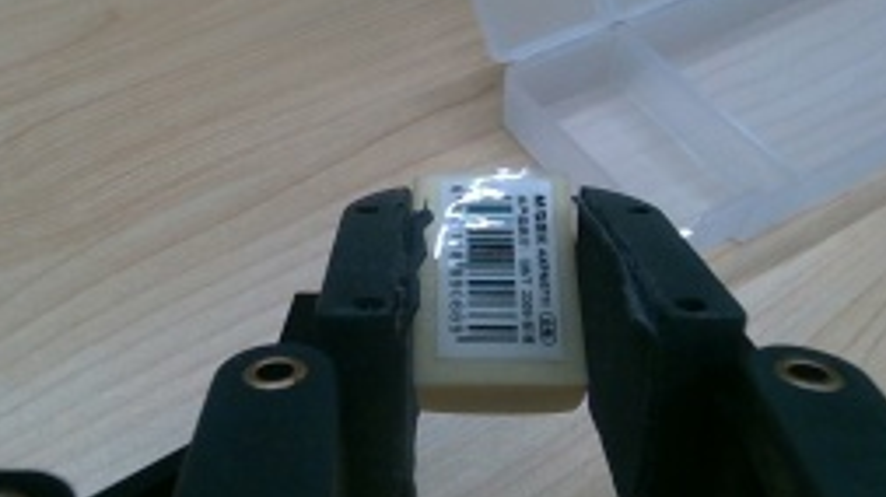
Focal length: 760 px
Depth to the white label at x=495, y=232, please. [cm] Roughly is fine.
11
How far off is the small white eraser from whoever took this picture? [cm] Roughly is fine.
9
